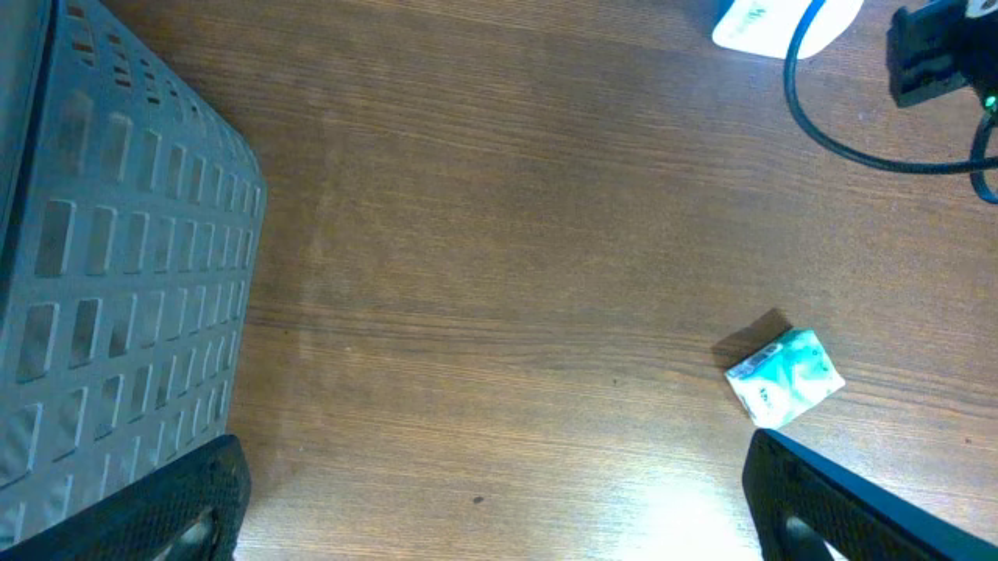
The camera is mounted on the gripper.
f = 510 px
L/R offset from the fingertips to the grey perforated basket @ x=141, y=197 = left by 15.9cm
the grey perforated basket depth from viewpoint = 22.1cm
